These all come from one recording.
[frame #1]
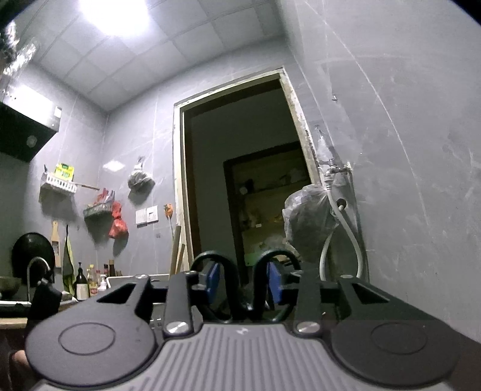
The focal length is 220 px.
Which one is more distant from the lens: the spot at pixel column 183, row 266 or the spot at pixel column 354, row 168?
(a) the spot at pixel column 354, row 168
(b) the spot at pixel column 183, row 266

(b)

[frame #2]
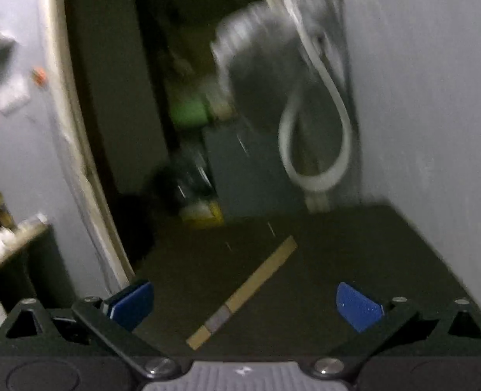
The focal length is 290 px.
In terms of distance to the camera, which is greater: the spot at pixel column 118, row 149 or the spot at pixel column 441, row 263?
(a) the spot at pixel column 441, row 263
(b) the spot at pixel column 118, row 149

(b)

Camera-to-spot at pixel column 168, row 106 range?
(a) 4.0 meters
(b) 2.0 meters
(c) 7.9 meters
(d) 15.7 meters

(b)

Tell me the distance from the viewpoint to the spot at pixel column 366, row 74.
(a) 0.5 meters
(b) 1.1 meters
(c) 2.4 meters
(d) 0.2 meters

(a)

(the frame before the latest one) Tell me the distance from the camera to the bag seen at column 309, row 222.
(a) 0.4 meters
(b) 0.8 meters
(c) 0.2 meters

(b)

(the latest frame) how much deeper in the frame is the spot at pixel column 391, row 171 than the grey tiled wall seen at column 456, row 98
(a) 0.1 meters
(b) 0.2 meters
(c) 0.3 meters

(c)

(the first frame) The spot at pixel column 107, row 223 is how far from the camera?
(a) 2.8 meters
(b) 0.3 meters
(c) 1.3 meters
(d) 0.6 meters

(c)

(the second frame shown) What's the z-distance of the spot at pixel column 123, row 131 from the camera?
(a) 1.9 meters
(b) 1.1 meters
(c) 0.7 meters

(a)

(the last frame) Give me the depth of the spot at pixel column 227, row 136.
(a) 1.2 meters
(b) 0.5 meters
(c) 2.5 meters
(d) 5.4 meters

(a)

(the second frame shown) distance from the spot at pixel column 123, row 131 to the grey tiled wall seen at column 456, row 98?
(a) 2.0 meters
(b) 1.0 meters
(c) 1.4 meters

(a)

